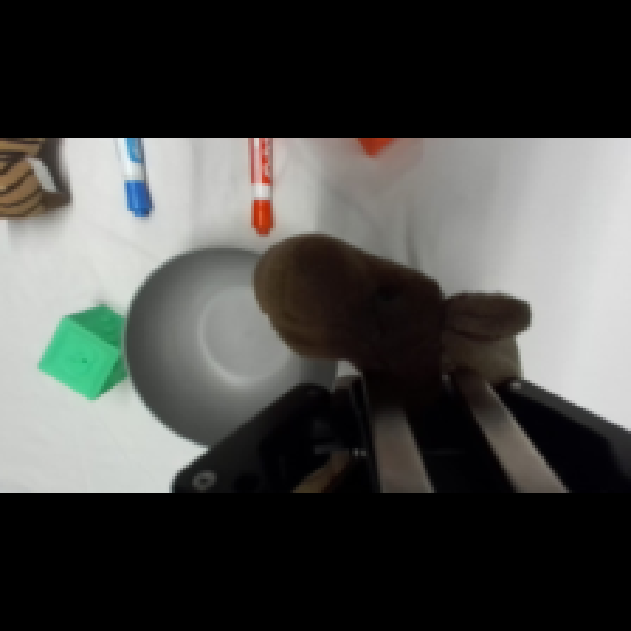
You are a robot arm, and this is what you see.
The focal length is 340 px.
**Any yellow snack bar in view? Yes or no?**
No

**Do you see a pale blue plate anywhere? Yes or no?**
No

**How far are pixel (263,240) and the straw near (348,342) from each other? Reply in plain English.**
I can't find the straw in this picture.

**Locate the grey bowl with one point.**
(212,342)

